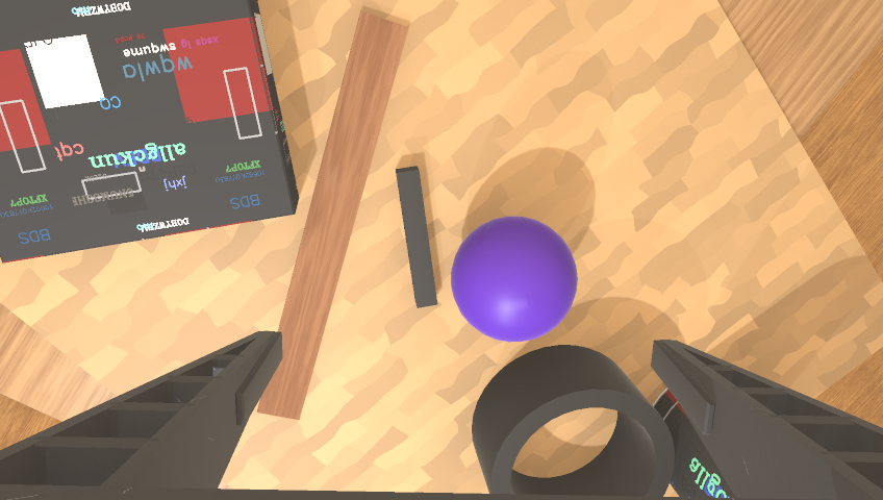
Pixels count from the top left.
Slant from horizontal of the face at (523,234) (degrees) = 62
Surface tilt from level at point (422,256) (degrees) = 0
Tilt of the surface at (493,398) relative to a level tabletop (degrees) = 90
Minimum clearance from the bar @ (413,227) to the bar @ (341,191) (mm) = 12
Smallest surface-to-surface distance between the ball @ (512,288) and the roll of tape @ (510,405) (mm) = 28
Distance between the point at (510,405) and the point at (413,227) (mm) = 102
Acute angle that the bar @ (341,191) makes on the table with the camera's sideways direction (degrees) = 73
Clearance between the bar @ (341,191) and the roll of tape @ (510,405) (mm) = 92
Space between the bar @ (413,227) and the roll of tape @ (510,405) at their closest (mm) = 57
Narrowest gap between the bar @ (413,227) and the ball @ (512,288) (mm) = 11
